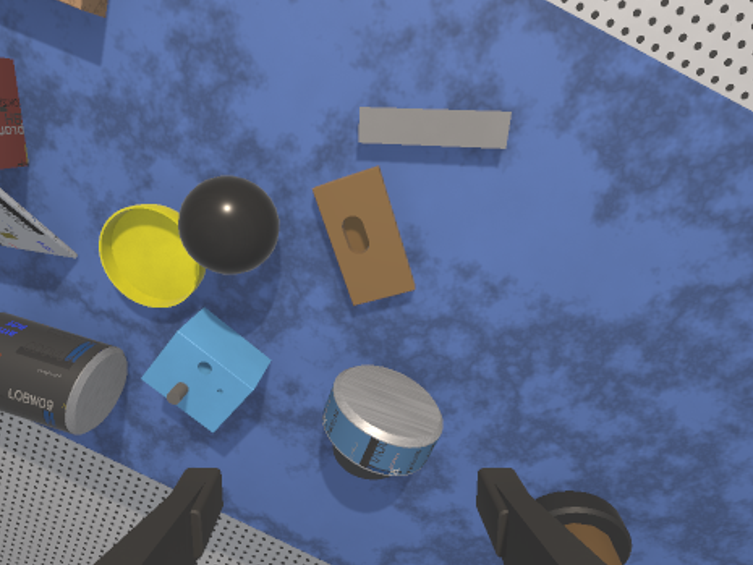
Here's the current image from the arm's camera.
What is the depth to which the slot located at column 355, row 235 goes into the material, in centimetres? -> About 0.9cm.
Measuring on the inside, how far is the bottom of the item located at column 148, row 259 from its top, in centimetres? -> About 1.2cm.
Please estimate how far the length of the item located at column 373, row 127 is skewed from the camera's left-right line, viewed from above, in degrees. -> About 3°.
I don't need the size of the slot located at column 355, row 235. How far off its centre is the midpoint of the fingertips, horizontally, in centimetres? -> About 3.1cm.
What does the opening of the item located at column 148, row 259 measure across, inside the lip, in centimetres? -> About 7.9cm.
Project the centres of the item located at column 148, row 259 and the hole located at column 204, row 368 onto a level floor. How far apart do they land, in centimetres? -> About 9.0cm.
